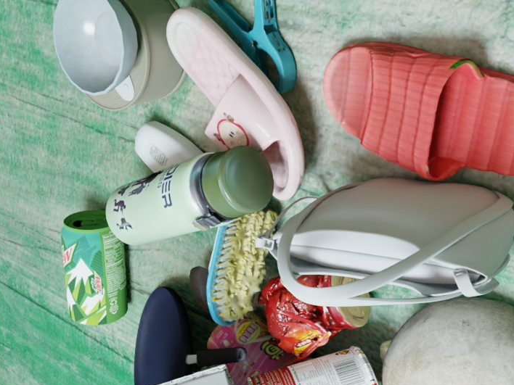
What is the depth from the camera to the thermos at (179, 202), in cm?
71.4
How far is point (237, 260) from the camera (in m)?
0.700
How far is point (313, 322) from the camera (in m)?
0.647
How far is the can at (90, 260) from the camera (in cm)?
91.6
